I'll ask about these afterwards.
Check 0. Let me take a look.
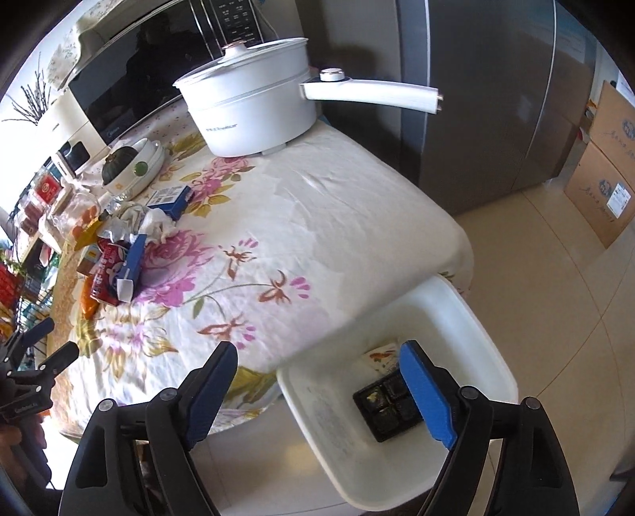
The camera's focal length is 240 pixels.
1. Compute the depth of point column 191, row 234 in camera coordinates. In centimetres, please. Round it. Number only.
30
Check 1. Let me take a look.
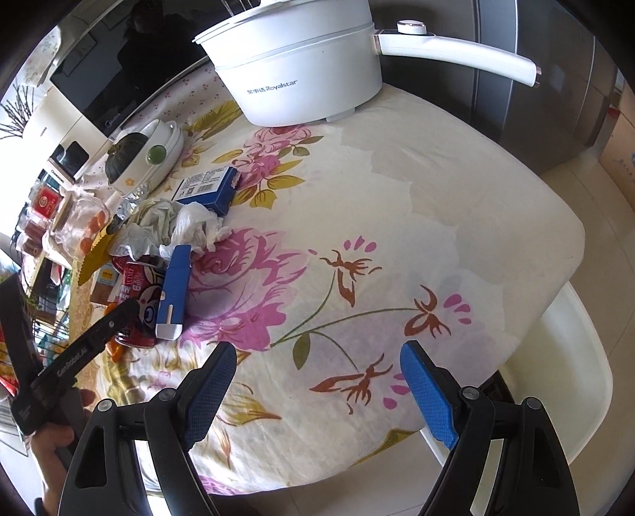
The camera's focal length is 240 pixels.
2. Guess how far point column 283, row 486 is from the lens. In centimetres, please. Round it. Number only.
14
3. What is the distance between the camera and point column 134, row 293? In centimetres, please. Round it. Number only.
19
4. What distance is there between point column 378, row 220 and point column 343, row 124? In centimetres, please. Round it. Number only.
16
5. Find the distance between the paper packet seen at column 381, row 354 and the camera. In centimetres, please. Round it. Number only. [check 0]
44
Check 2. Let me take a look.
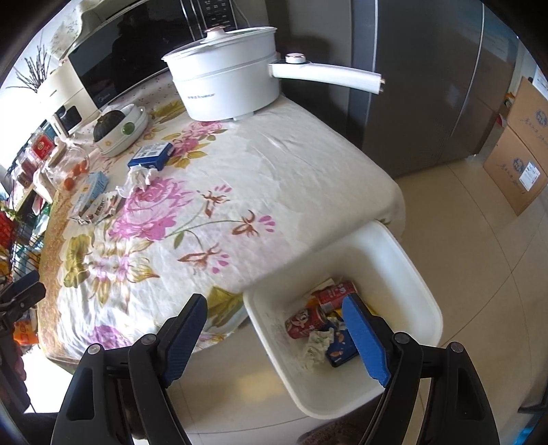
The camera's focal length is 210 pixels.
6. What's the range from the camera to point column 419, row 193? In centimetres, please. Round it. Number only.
58
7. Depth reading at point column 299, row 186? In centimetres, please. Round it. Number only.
27
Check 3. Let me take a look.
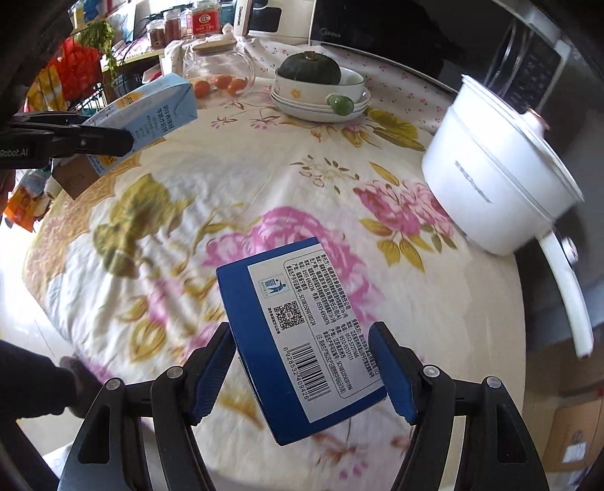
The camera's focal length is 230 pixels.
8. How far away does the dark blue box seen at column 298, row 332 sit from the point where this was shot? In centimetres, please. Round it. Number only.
10
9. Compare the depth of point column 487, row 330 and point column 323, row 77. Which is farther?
point column 323, row 77
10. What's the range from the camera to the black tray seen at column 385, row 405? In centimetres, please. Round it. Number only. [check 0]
38
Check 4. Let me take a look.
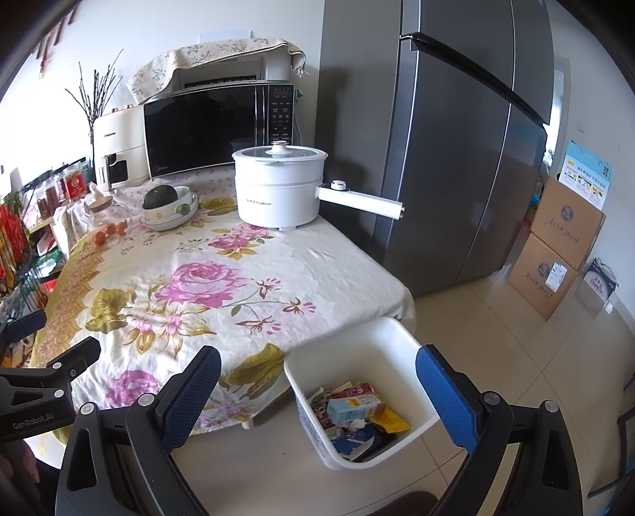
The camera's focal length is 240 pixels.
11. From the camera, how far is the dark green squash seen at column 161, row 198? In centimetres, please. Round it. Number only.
52
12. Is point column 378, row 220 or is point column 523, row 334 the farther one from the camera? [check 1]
point column 378, row 220
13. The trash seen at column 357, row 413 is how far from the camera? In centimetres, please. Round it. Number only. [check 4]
43
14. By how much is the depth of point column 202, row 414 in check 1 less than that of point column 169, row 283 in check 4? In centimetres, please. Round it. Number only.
33
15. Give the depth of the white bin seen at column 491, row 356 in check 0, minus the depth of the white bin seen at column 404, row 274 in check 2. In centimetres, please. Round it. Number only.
-5
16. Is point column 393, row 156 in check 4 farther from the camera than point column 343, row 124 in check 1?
yes
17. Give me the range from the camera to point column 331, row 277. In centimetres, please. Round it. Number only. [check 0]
23
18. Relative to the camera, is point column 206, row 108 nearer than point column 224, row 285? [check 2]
no
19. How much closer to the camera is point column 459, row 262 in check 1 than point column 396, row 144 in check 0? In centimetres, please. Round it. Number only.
26
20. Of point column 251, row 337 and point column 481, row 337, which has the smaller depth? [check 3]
point column 251, row 337
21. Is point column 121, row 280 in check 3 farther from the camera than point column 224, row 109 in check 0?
no
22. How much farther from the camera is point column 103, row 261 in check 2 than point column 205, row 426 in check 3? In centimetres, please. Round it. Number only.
13
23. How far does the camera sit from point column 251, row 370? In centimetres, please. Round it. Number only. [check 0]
20
